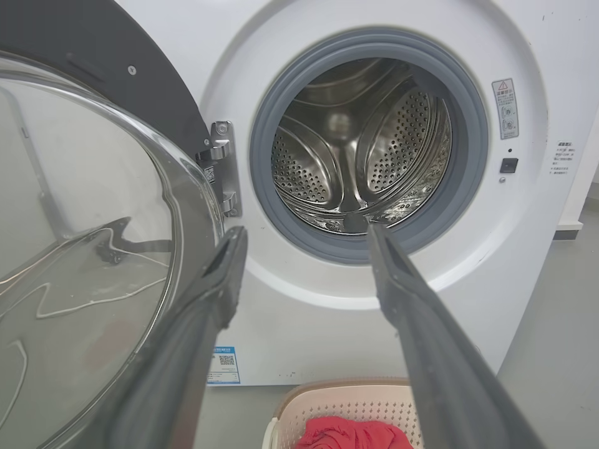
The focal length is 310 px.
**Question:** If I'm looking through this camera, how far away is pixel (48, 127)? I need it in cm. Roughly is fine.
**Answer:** around 21 cm

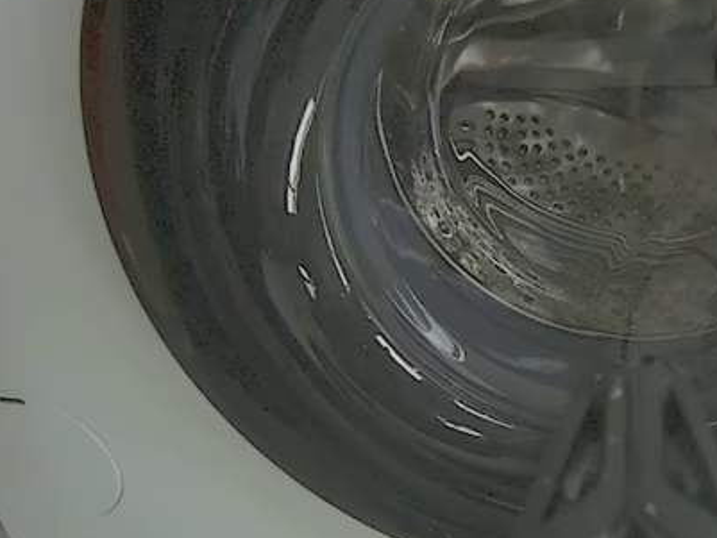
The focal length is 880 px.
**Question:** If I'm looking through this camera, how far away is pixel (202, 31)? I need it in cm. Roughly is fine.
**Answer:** around 43 cm

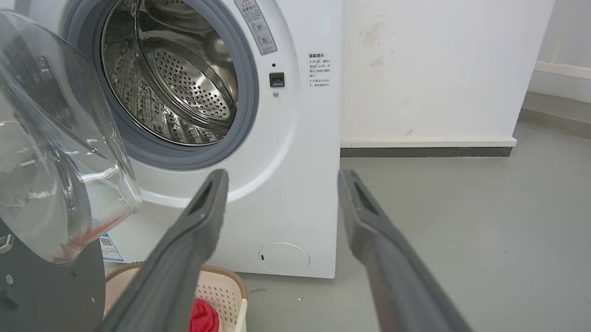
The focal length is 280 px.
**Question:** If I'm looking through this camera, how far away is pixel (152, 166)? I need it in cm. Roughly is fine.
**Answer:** around 54 cm

